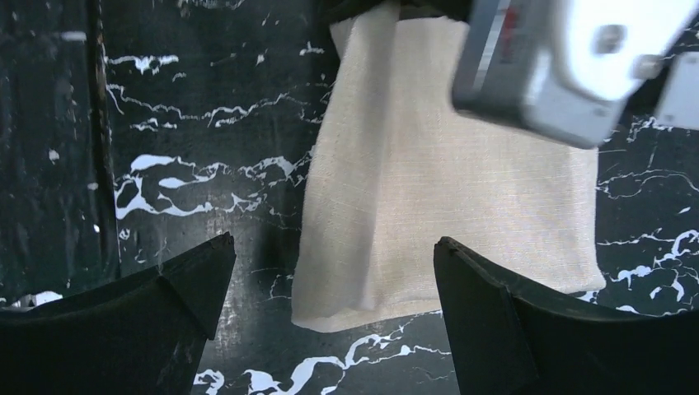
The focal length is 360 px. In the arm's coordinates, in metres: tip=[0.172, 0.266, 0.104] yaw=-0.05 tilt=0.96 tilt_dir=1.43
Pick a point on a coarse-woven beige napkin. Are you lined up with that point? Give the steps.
Coarse-woven beige napkin: pixel (425, 174)
Spot straight below the gripper: (319, 239)
Error right in the image ≈ 0.072 m
Error up in the image ≈ 0.043 m
Image right, in the arm's axes = (cos(yaw), sin(yaw)) = (cos(-0.05), sin(-0.05)) = (0.999, -0.050)
Image up, in the arm's axes = (-sin(yaw), cos(yaw)) = (0.050, 0.999)
Move = error right · image right + error up · image up = 0.072 · (0.999, -0.050) + 0.043 · (0.050, 0.999) = (0.074, 0.039) m
New position = tip + move = (0.172, 0.266) + (0.074, 0.039) = (0.246, 0.305) m
Distance to move = √(0.074² + 0.039²) = 0.084 m
Lined up (within 0.02 m)? 0.084 ≥ 0.02, so no
